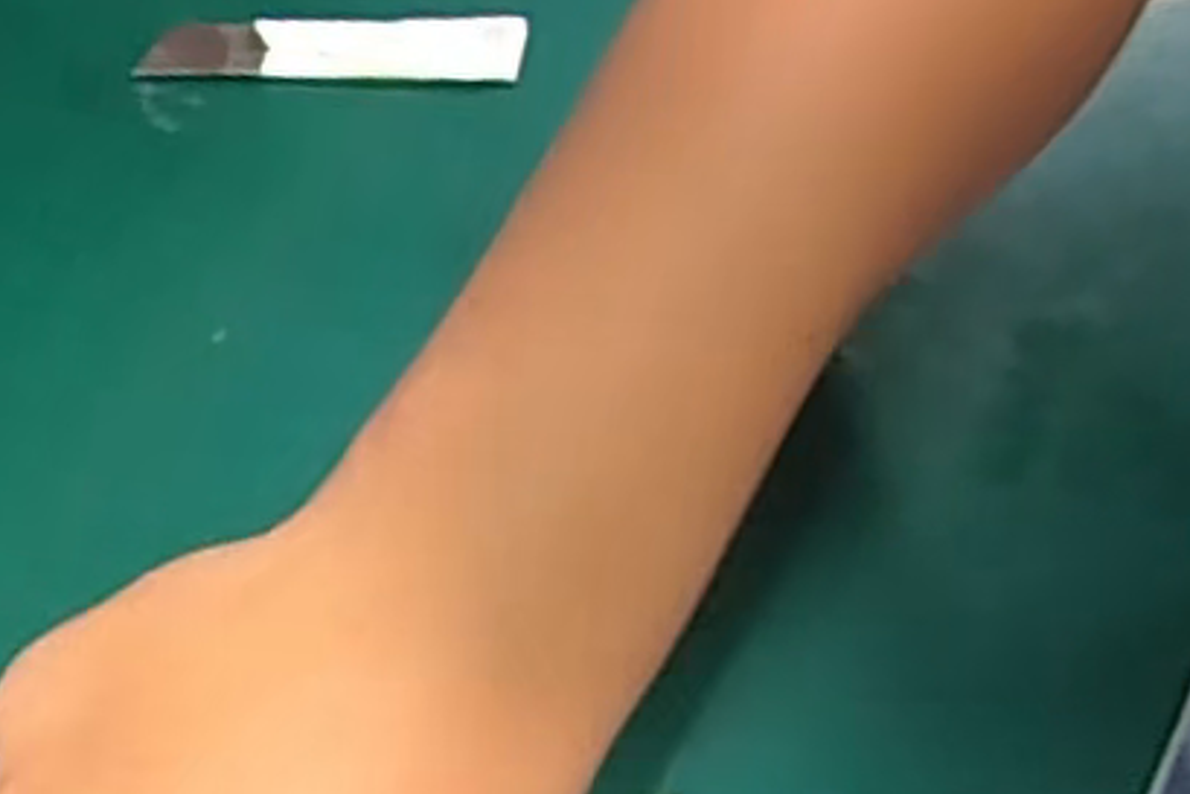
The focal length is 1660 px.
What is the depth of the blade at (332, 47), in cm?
43.6
